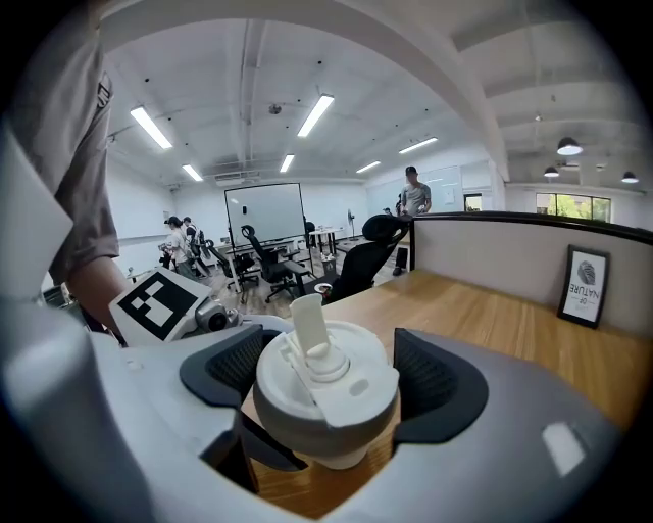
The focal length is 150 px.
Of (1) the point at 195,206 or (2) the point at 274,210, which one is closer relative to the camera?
(2) the point at 274,210

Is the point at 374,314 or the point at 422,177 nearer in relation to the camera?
the point at 374,314

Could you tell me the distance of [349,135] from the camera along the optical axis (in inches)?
157.57

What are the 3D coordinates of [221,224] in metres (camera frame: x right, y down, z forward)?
(-3.676, -1.173, 4.778)

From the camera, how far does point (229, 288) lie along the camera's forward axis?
276.9cm

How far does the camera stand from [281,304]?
2.044 m

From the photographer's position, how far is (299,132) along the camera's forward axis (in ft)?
8.212

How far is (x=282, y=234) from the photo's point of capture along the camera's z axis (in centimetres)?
251.1

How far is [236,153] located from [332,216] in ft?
13.281

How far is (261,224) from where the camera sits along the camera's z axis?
2.346 m

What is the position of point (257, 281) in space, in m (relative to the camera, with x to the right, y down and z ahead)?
(-1.426, 0.500, 3.034)

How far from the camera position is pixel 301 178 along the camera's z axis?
5.541 metres

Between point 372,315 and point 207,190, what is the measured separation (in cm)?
629.6

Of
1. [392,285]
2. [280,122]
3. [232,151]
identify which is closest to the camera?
[392,285]

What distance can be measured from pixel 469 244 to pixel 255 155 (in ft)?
19.082

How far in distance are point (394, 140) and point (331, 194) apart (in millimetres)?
3101

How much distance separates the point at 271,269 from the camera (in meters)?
2.010
